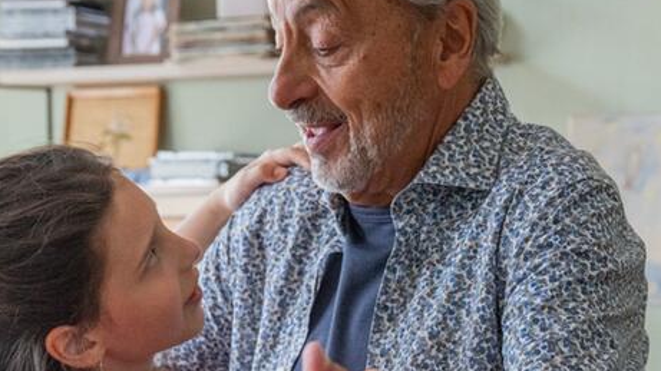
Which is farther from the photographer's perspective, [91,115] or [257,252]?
[91,115]

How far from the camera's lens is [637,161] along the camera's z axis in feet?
12.0

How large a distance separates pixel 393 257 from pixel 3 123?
9.42ft

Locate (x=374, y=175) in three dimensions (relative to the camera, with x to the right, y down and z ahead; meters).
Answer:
(0.05, -0.01, 1.81)

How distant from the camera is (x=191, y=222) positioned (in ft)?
6.87

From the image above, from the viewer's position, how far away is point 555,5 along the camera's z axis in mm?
3746

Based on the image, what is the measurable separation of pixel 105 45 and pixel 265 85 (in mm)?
412

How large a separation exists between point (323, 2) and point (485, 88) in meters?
0.20

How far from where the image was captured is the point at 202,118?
4213 mm

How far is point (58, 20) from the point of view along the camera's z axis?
415 cm

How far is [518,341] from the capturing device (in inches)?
61.4

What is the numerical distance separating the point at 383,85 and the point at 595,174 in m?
0.24

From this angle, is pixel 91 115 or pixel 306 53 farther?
pixel 91 115

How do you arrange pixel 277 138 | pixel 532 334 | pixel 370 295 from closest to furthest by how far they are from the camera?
pixel 532 334 < pixel 370 295 < pixel 277 138

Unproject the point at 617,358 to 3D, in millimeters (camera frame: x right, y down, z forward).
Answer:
(248, 150, 1533)

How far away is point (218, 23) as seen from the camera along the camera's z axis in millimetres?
3906

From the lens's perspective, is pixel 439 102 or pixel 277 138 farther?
pixel 277 138

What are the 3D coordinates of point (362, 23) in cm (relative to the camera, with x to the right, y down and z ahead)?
(3, -16, 177)

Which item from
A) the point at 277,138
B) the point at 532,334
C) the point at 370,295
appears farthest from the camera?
the point at 277,138

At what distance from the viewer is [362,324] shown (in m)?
1.81

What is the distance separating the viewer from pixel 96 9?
13.8 ft

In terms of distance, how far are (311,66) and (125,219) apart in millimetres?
269

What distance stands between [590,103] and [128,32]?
115 centimetres
